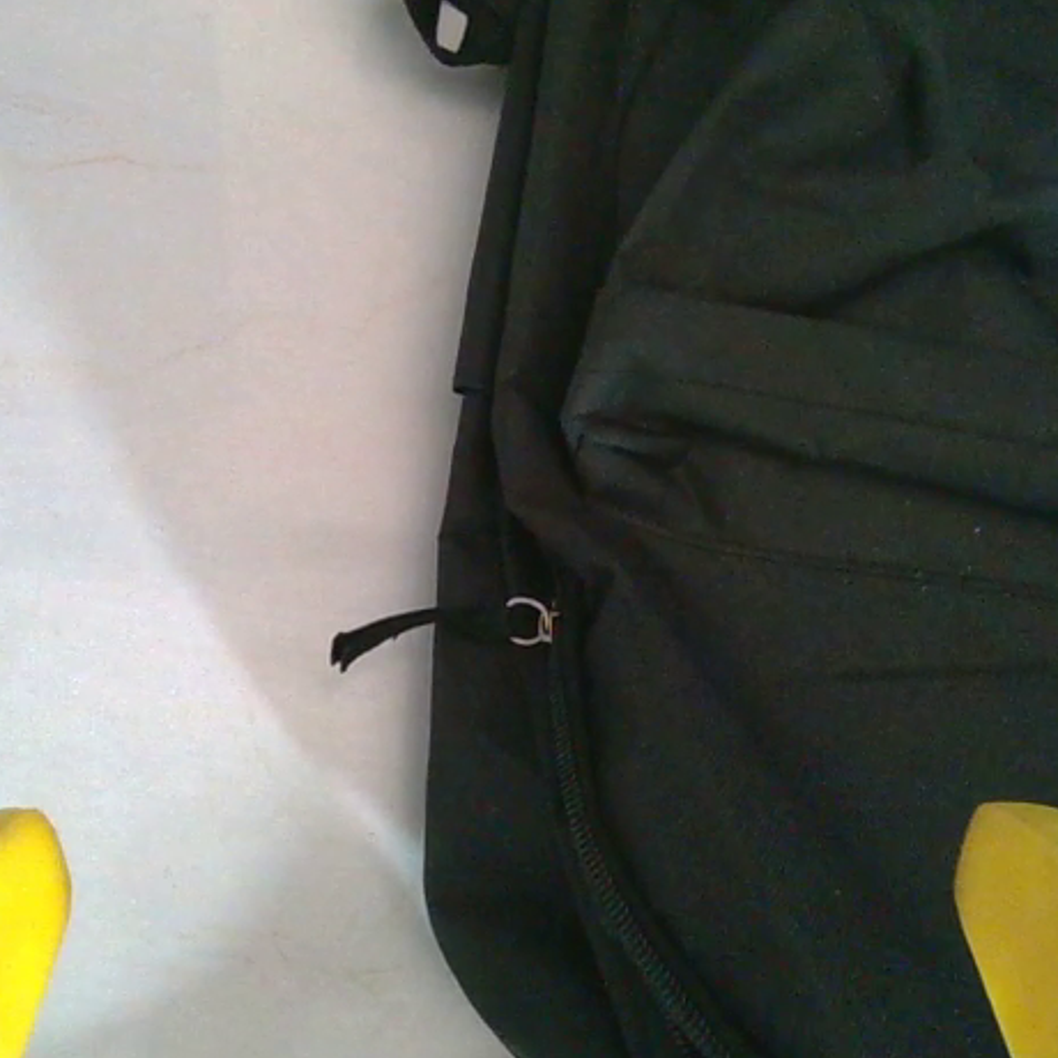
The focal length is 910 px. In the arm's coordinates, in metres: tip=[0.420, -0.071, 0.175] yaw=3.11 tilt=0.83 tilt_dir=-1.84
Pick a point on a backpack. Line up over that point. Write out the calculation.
Backpack: at (833, 543)
Going straight down, the gripper lands at: (367, 836)
Error right in the image ≈ 0.123 m
Error up in the image ≈ 0.077 m
Image right, in the arm's axes = (cos(yaw), sin(yaw)) = (cos(3.11), sin(3.11)) = (-1.000, 0.032)
Image up, in the arm's axes = (-sin(yaw), cos(yaw)) = (-0.032, -1.000)
Move = error right × image right + error up × image up = 0.123 × (-1.000, 0.032) + 0.077 × (-0.032, -1.000) = (-0.125, -0.073) m
Target = tip + move = (0.420, -0.071) + (-0.125, -0.073) = (0.295, -0.144) m
Length of the move = √((-0.125)² + (-0.073)²) = 0.145 m
Lined up before moving (within 0.02 m)? 0.145 ≥ 0.02, so no
